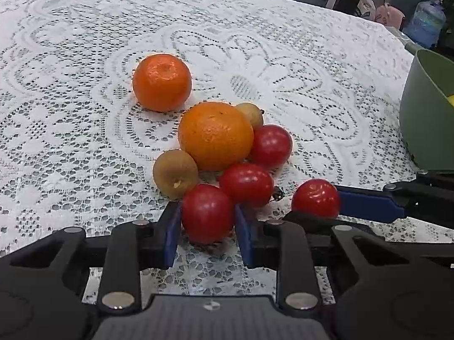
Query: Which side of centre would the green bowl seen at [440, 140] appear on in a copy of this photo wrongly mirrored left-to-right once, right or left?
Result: left
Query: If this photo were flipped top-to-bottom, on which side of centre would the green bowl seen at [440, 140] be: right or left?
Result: right
